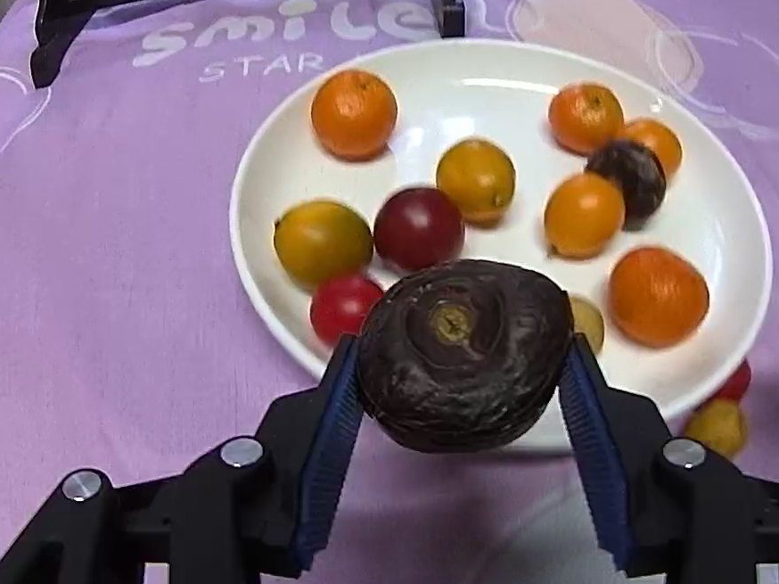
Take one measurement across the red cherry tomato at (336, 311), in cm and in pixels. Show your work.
Physical size ≈ 2.8 cm
Opposite edges: (320, 338), (361, 274)
Size in the image = √((361 - 320)² + (338 - 274)²) = 76 px
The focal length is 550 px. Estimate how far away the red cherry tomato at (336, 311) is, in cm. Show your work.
Distance from the camera = focal length × physical size / size in the image = 550 × 2.8 / 76 = 20.3 cm
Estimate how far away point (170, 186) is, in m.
0.27
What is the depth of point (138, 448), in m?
0.18
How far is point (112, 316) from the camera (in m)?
0.21
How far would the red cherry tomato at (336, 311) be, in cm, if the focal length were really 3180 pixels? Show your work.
Distance from the camera = focal length × physical size / size in the image = 3180 × 2.8 / 76 = 117.2 cm
